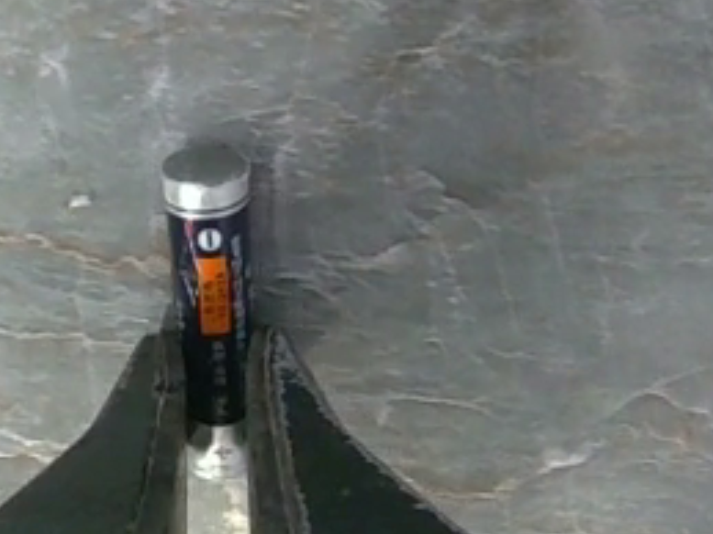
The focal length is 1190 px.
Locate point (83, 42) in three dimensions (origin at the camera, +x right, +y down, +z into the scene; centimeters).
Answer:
(-3.1, -2.5, 13.2)

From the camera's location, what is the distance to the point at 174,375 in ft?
0.413

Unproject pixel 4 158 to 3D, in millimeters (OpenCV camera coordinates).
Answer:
(-42, -13, 139)

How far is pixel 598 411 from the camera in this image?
0.158m

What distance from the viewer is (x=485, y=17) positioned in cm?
13.1

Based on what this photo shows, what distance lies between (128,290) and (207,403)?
0.057 ft

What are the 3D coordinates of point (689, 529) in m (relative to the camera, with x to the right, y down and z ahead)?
(0.044, 0.035, 0.167)

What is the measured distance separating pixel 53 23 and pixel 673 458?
0.096 m

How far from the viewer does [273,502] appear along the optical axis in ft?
0.307

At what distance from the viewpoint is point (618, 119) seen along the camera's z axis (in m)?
0.138

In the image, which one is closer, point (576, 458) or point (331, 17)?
point (331, 17)

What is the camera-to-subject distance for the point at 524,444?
6.31 inches

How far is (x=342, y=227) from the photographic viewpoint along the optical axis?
0.472 ft

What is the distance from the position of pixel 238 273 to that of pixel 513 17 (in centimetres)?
4.3

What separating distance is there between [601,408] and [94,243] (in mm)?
68

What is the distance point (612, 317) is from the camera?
0.151 meters

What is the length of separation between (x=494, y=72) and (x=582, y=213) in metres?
0.021

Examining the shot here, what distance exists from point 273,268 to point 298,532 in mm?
64

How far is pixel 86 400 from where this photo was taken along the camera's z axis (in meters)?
0.156
